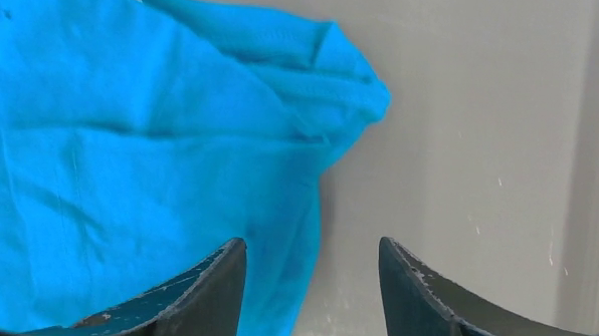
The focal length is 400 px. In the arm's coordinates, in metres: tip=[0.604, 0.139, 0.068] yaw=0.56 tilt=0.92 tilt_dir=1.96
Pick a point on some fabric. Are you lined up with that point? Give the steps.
Fabric: pixel (173, 124)
Going straight down, the gripper lands at: (301, 240)
Gap right in the picture ≈ -0.051 m
Gap up in the picture ≈ 0.046 m
Picture right, in the arm's axes = (cos(yaw), sin(yaw)) = (cos(0.56), sin(0.56)) = (0.847, 0.531)
Picture up, in the arm's axes = (-sin(yaw), cos(yaw)) = (-0.531, 0.847)
Move = gap right × picture right + gap up × picture up = -0.051 × (0.847, 0.531) + 0.046 × (-0.531, 0.847) = (-0.068, 0.012) m
Goal = tip + move = (0.604, 0.139) + (-0.068, 0.012) = (0.536, 0.151) m
Length of the move = √((-0.068)² + 0.012²) = 0.069 m
Lined up (within 0.02 m)? 0.069 ≥ 0.02, so no
